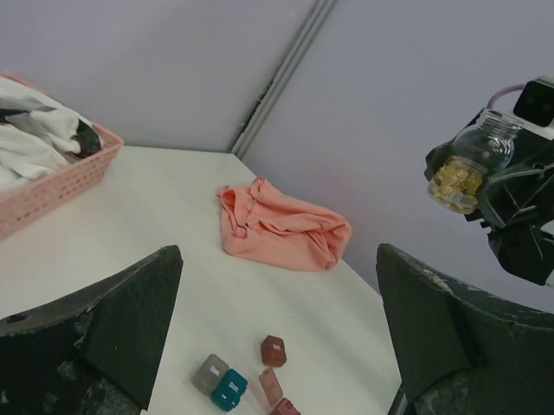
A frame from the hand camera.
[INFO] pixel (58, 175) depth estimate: 42.0 cm.
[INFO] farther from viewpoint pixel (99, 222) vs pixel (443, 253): Pixel (443, 253).
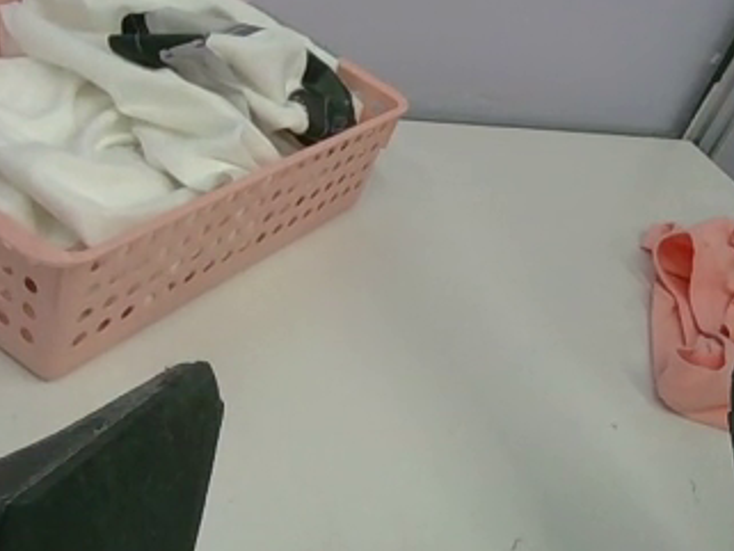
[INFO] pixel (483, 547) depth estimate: 42.9 cm.
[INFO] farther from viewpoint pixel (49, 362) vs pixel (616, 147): Pixel (616, 147).
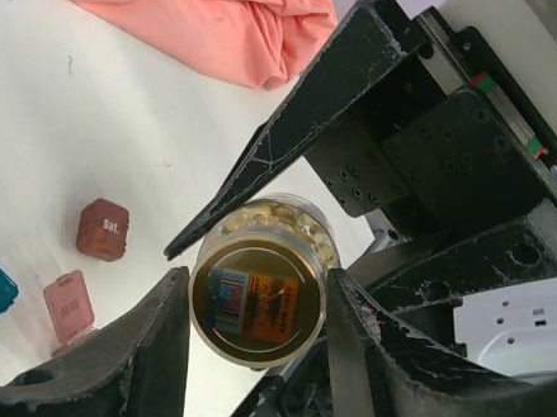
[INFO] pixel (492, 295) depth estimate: 42.8 cm.
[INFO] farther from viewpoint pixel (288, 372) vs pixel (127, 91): Pixel (127, 91).
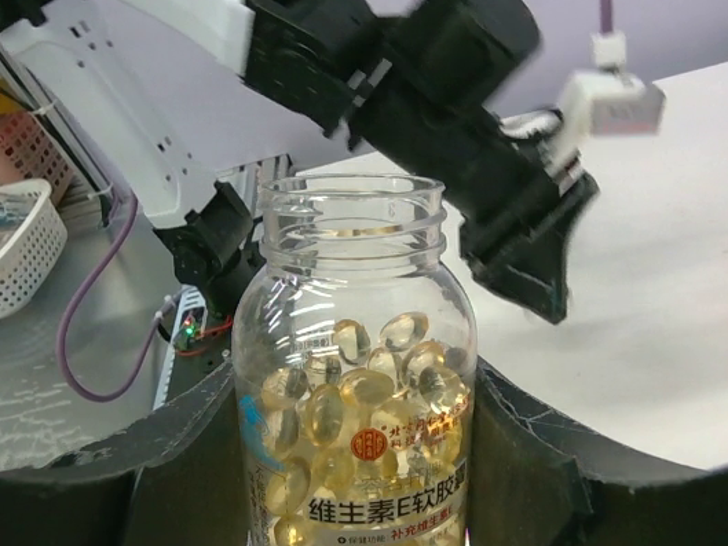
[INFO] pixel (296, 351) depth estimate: 9.3 cm.
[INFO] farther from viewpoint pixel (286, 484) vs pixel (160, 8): Pixel (160, 8).
